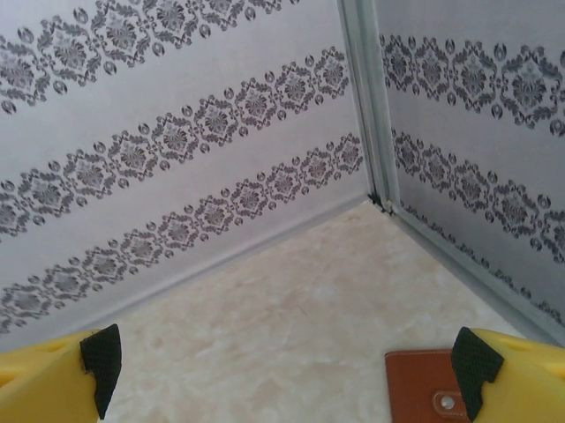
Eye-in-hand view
What's the camera depth reading for the reddish-brown card holder @ column 422, row 388?
About 31.5 centimetres.
Give the two-axis move, ignoring depth, that centers the gripper on the reddish-brown card holder @ column 422, row 388.
12.8 centimetres to the right; 20.8 centimetres down.
